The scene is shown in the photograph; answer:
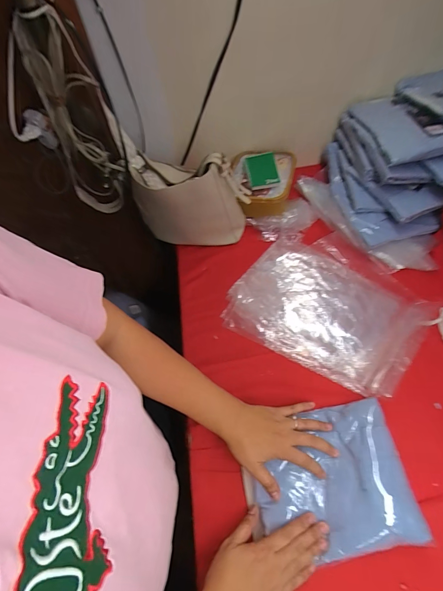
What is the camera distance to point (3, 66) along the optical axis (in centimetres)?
54.5

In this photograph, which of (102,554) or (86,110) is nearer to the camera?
(102,554)

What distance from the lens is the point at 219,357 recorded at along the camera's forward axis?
24.27 inches

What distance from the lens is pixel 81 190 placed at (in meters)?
0.740

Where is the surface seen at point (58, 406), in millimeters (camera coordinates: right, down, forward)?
(-116, 81, 226)

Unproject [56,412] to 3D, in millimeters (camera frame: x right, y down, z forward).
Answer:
(-116, 85, 224)

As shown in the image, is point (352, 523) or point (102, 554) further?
point (352, 523)

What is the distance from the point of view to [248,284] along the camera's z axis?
69.7cm

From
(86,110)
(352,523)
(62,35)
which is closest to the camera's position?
(352,523)

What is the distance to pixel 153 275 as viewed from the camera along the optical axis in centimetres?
90.3

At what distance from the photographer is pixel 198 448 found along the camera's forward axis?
20.92 inches

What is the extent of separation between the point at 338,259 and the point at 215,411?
0.470m

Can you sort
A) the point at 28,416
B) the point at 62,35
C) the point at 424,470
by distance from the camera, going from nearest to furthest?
the point at 28,416
the point at 424,470
the point at 62,35

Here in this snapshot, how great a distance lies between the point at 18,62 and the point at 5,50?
0.025 metres

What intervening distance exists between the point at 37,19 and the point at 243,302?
567mm

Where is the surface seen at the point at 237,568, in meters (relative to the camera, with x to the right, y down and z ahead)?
(0.023, 0.358, 0.383)

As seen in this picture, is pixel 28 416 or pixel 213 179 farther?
pixel 213 179

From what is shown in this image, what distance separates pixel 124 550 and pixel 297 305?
50.8 centimetres

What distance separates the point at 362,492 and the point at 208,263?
0.555 meters

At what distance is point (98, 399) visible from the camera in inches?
9.97

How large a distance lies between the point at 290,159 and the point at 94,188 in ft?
1.643

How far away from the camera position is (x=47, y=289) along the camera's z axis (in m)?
0.291

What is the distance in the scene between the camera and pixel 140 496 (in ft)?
0.962
